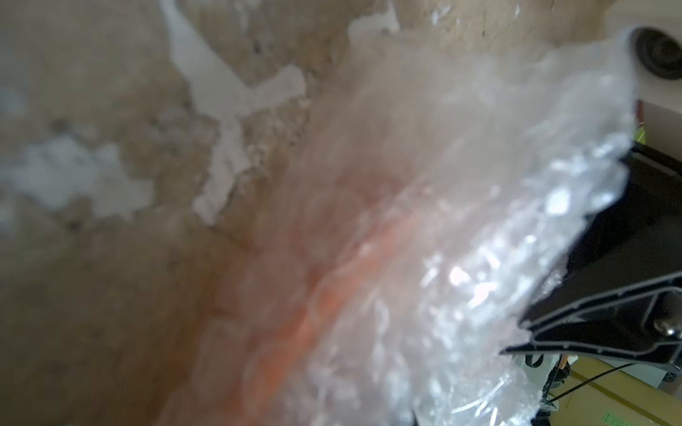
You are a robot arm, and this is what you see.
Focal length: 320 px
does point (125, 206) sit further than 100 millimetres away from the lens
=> no
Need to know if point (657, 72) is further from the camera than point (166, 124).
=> yes
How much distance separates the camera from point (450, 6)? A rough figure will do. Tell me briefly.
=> 77 millimetres or so.
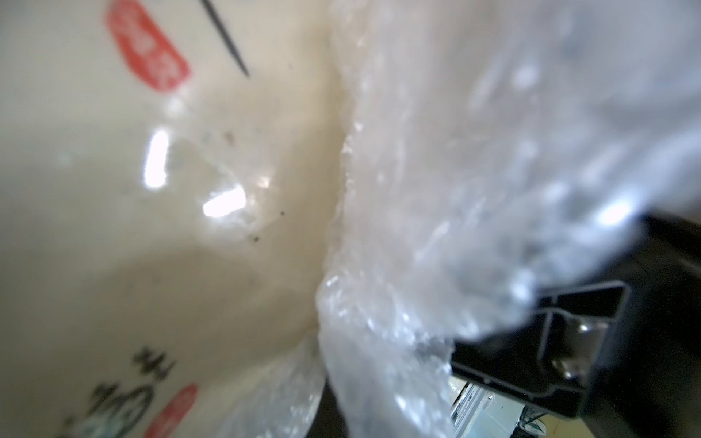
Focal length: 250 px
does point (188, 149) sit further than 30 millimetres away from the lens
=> yes
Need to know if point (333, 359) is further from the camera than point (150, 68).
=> yes
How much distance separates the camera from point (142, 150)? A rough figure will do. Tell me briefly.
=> 50 millimetres or so.
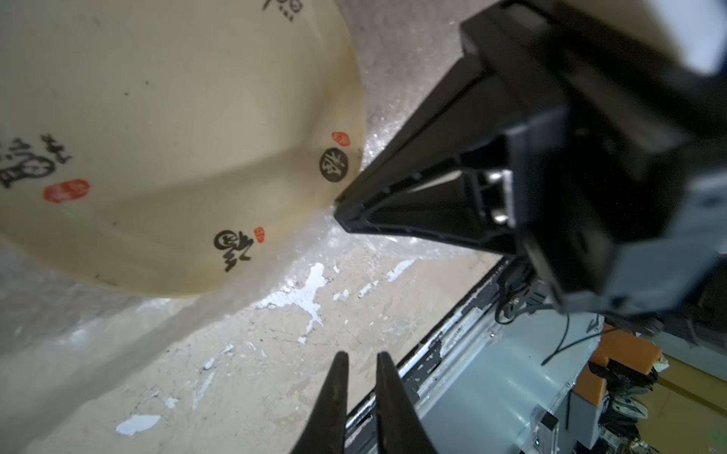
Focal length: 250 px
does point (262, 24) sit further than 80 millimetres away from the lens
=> yes
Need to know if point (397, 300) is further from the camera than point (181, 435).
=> yes
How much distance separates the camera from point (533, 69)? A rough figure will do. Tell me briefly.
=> 70 millimetres or so.
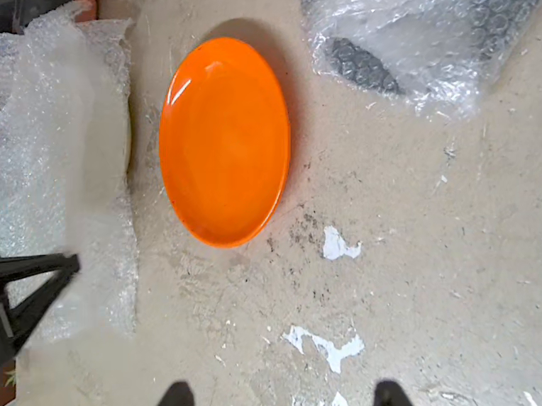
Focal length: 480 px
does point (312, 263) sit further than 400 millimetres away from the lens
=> no
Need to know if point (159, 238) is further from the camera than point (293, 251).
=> yes
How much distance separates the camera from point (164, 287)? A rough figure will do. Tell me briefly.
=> 459 millimetres or so.
